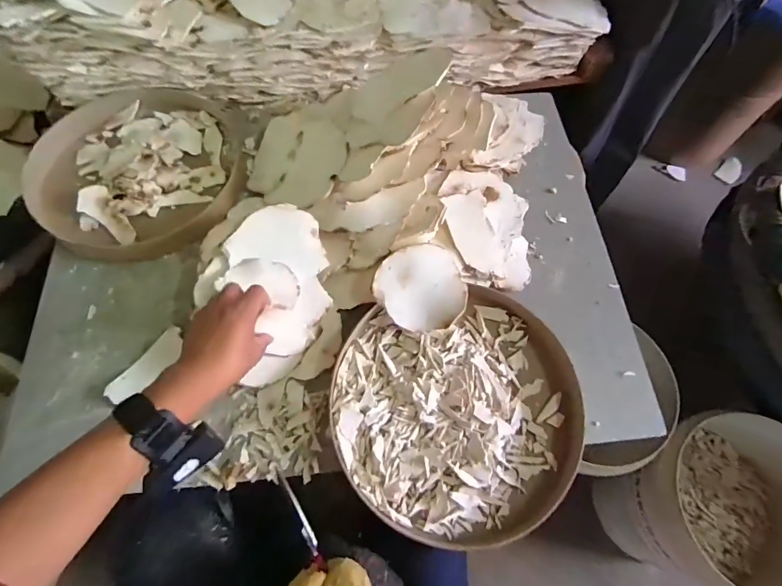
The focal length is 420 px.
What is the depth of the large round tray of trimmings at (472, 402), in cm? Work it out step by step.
Edges: (472, 286), (472, 550)
Real size ≈ 33.3 cm
Size in pixels = 550 − 286 = 264 px
Depth = focal length × real size ÷ size in pixels = 420 × 33.3 ÷ 264 = 53.0 cm
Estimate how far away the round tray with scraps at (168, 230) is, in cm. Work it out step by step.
Edges: (22, 174), (245, 174)
Real size ≈ 35.7 cm
Size in pixels = 245 − 22 = 223 px
Depth = focal length × real size ÷ size in pixels = 420 × 35.7 ÷ 223 = 67.2 cm
